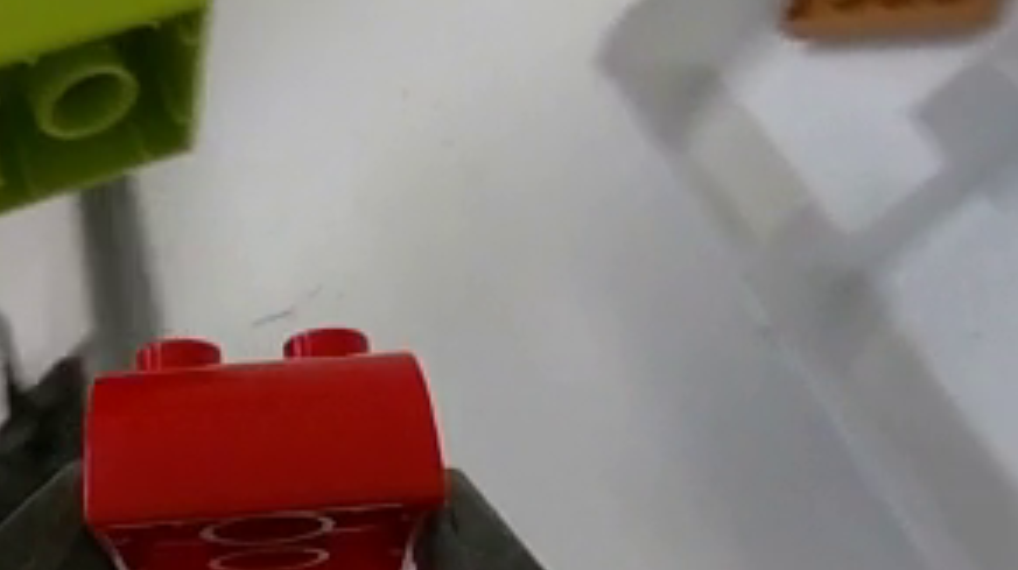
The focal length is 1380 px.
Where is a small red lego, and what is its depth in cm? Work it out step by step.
Location: (257, 487)
Edges: (84, 491), (443, 465)
Apparent span = sqrt((443 - 84)^2 + (491 - 465)^2) = 360 px
Real span: about 3.2 cm
Depth = focal length * real span / apparent span = 1380 * 3.2 / 360 = 12.3 cm
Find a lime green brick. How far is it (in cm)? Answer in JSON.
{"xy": [61, 22], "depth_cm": 16.4}
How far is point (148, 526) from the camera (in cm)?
11.9
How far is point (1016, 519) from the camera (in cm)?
30.8
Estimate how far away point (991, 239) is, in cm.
34.3
